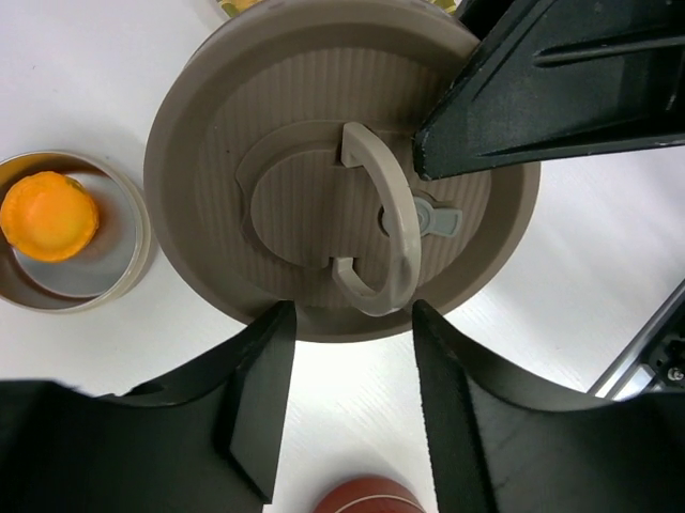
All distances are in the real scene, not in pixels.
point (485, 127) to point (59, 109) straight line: 0.36 metres
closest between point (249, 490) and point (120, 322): point (249, 490)
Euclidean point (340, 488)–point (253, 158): 0.34 metres
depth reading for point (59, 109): 0.33 metres
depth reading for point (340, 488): 0.36 metres
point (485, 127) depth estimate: 0.10 metres
